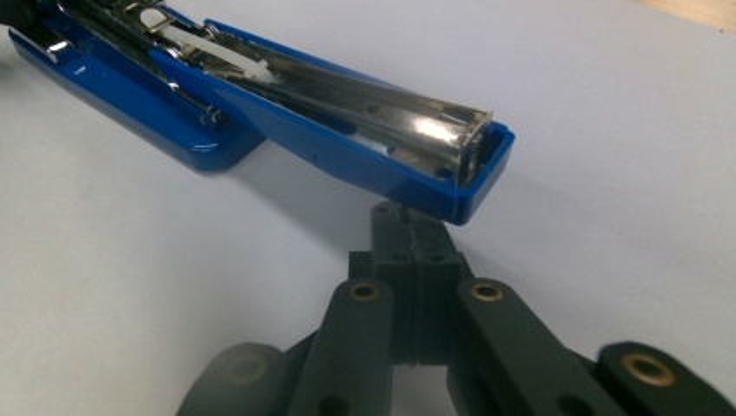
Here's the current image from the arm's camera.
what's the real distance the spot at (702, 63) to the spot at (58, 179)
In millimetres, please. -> 272 millimetres
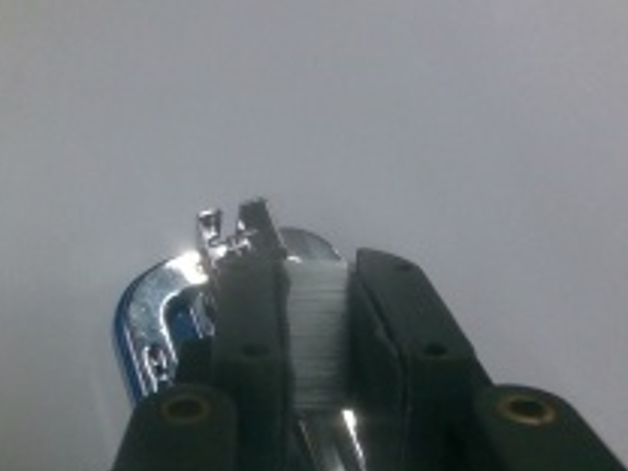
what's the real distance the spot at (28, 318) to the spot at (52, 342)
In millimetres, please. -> 9 millimetres
